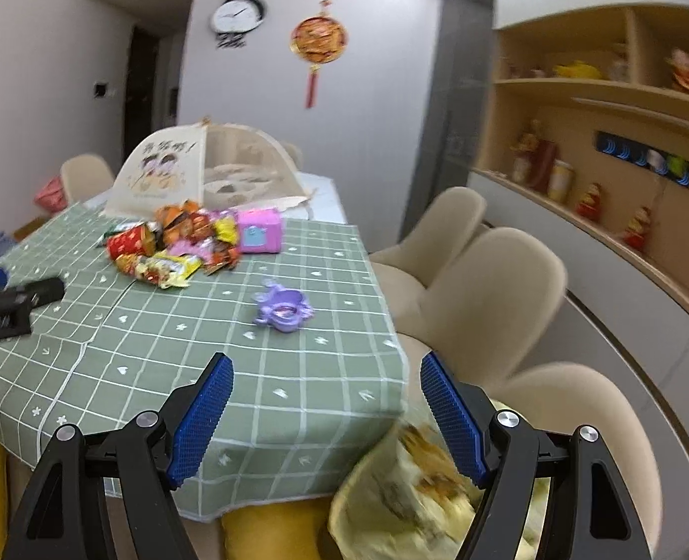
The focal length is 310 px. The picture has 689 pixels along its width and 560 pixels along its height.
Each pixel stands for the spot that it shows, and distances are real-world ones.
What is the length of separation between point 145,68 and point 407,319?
427.4 cm

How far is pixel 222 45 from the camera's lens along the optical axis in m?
1.582

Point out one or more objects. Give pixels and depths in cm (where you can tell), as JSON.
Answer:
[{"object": "mesh food cover", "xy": [186, 172]}, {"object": "yellow-green trash bag", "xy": [406, 507], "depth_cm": 18.9}, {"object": "green checked tablecloth", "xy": [127, 342], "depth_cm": 33.0}, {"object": "pink box", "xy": [259, 231], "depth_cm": 57.4}, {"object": "purple wrapper", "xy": [191, 249], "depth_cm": 52.4}]

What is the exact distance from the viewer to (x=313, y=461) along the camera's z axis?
12.24 inches

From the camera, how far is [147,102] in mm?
2976

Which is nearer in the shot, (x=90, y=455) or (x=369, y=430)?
(x=90, y=455)

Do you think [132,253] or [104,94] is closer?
[132,253]

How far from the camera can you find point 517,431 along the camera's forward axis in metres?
0.072

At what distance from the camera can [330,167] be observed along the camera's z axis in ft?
7.057

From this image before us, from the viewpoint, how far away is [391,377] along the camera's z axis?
374 millimetres

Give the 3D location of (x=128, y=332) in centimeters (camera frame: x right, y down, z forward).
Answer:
(-29.6, 7.4, 34.5)

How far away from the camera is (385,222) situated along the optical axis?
94.25 inches

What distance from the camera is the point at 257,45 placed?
1.625 metres

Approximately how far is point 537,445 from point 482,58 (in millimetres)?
1753

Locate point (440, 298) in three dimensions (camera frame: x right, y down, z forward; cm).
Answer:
(30.3, 5.8, 94.0)

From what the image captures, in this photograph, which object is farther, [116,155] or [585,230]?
[116,155]

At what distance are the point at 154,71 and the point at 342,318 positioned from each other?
4.589 metres

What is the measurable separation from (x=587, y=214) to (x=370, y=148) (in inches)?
62.64
